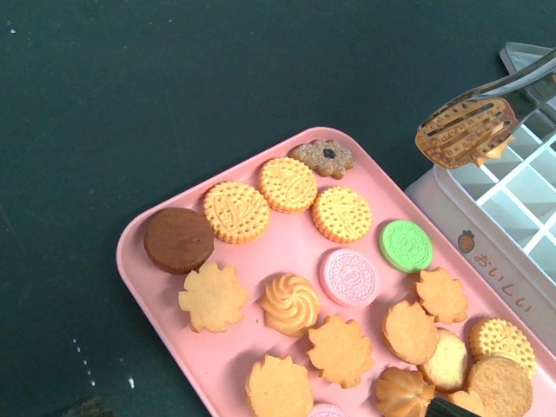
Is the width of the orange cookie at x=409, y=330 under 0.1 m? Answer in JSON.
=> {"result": true}
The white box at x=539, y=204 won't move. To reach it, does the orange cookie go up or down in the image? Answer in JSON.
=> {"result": "up"}
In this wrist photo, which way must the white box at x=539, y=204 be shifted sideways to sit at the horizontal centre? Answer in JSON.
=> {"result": "left"}
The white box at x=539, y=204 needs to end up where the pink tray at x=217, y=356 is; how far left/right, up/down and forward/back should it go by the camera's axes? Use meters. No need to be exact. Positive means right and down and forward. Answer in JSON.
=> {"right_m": -0.26, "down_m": 0.09, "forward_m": -0.09}
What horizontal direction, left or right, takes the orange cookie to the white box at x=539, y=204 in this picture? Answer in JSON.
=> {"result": "right"}
